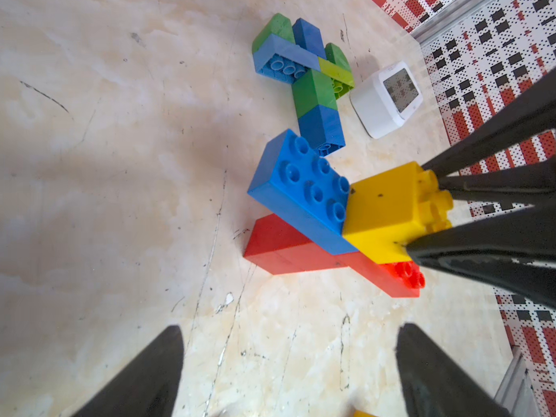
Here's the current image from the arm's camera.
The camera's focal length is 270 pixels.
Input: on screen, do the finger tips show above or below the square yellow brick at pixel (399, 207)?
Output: The finger tips appear below the square yellow brick at pixel (399, 207) in the photo.
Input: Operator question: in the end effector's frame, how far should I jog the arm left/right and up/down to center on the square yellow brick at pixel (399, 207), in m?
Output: The in-plane displacement from the gripper axis to the square yellow brick at pixel (399, 207) amounts to 0.048 m to the right and 0.027 m up.
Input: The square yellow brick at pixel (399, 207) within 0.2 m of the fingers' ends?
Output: yes
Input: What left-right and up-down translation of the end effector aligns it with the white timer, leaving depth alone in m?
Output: Roughly 0.125 m to the right and 0.025 m up.
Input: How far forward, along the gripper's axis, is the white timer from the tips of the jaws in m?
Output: Roughly 0.298 m.
